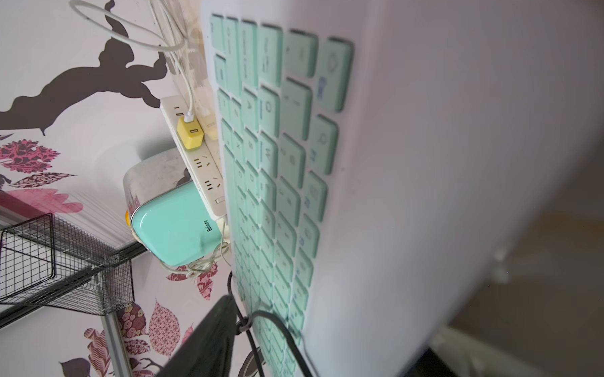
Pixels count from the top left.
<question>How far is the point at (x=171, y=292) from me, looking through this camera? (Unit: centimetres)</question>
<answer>82.1 centimeters.</answer>
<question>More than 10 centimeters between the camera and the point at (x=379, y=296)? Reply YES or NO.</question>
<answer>NO.</answer>
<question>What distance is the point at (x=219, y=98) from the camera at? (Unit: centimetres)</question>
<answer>9.6 centimeters.</answer>
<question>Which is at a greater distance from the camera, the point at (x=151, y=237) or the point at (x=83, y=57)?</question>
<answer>The point at (x=151, y=237).</answer>
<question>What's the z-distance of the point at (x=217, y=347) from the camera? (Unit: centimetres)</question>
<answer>8.0 centimeters.</answer>
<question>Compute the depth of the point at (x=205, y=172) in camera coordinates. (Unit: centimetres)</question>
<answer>39.7 centimeters.</answer>
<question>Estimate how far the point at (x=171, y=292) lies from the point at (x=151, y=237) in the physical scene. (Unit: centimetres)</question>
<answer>42.3 centimeters.</answer>
